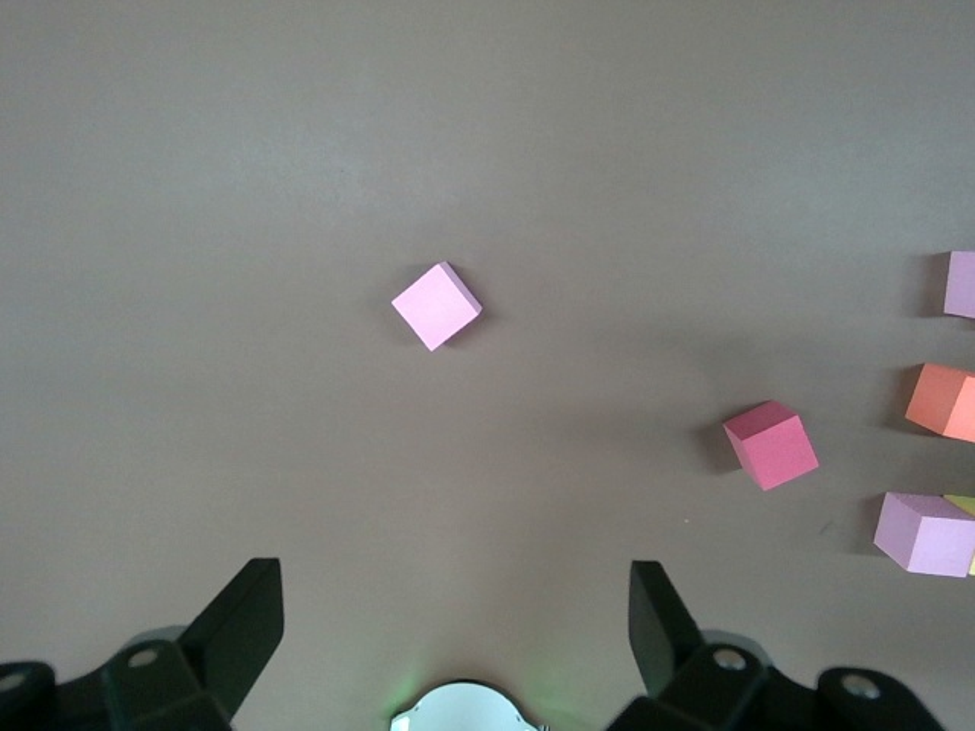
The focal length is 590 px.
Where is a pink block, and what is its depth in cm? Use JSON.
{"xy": [925, 533], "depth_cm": 59.1}
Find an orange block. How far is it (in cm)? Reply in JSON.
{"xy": [942, 402], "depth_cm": 57.9}
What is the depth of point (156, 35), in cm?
57.7
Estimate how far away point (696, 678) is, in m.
0.101
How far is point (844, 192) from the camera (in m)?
0.582
